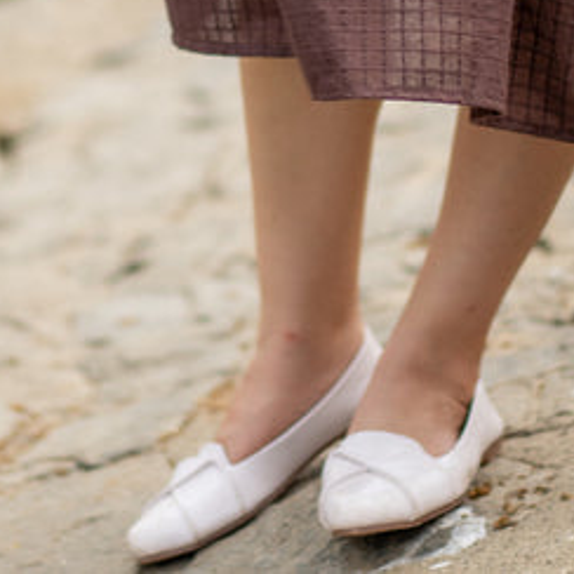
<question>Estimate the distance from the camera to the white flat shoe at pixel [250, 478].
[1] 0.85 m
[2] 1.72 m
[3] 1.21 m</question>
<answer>2</answer>
